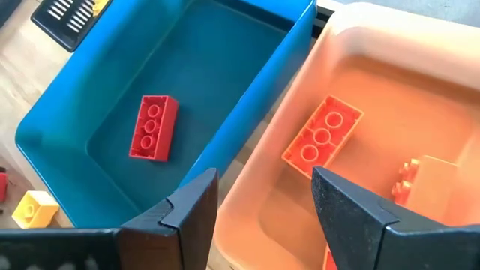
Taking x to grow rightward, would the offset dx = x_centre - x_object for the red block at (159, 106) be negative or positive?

Positive

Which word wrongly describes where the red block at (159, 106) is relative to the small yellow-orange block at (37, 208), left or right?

Left

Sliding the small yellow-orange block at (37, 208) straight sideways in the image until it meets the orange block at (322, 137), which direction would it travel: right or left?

Right

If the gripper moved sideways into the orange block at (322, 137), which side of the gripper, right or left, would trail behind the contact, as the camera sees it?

Left

